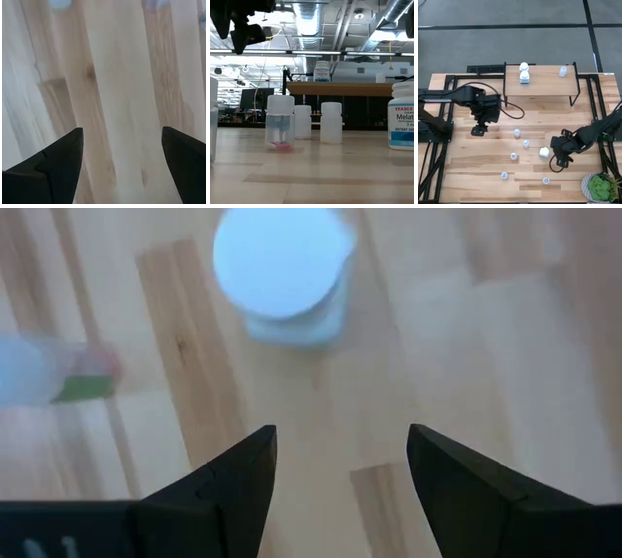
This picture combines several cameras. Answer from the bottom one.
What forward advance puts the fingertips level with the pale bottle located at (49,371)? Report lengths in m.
around 0.042 m
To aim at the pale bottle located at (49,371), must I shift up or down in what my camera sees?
up
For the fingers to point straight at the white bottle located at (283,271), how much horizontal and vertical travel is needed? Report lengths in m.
left 0.020 m / up 0.054 m
